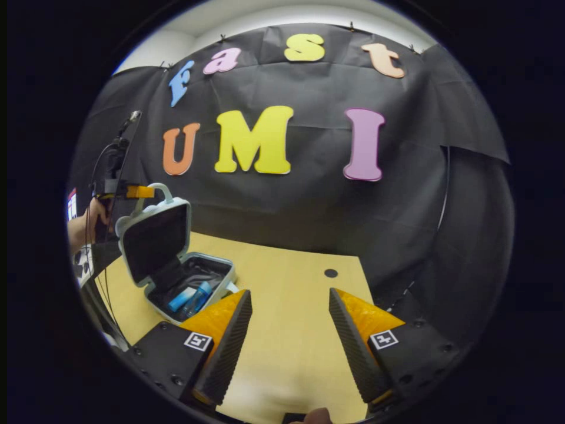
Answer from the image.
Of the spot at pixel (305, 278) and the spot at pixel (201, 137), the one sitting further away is the spot at pixel (201, 137).
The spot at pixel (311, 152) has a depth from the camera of 30.0 inches.
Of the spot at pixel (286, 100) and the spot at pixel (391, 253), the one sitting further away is the spot at pixel (391, 253).
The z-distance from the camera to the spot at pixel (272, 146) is 31.1 inches.
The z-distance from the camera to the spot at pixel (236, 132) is 31.2 inches.
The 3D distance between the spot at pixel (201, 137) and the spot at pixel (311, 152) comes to 21.0 inches.
